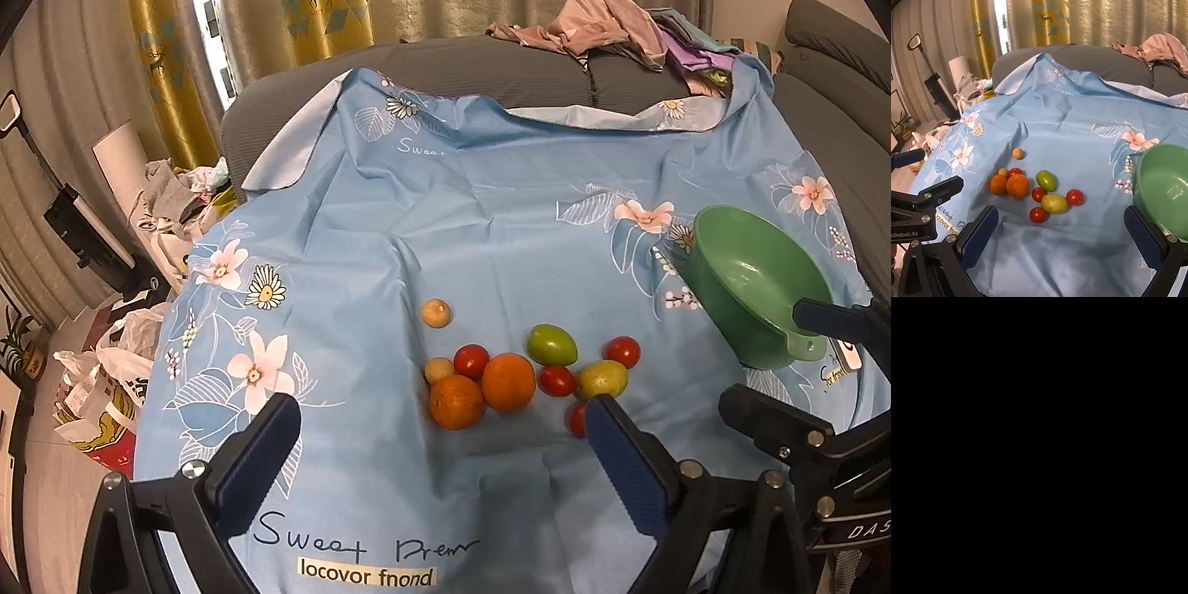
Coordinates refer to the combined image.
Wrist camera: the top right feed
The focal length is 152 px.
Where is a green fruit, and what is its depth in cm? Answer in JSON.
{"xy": [1046, 180], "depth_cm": 27.7}
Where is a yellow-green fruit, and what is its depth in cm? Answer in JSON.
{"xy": [1054, 203], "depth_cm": 24.0}
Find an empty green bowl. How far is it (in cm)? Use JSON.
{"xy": [1179, 192], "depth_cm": 24.9}
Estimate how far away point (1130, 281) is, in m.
0.159
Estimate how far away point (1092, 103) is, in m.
0.521
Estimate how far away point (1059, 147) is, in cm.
37.1
